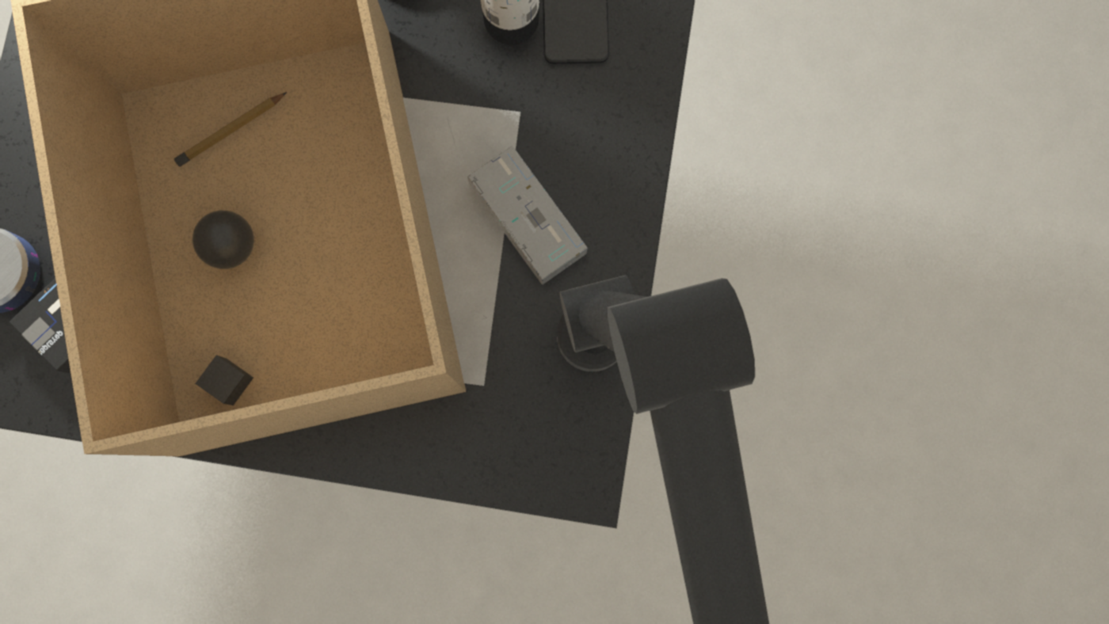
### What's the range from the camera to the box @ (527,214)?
Close to 1080 millimeters.

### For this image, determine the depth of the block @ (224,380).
1048 millimeters.

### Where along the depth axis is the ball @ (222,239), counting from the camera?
I'd estimate 1045 millimeters.

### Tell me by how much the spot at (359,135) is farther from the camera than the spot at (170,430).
Something like 262 millimeters.

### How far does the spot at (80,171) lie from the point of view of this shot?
961 millimeters, roughly.

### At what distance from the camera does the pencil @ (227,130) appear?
That's 1110 millimeters.

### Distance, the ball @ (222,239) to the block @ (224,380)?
I get 140 millimeters.

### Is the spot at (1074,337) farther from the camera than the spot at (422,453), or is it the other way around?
Probably the spot at (1074,337).

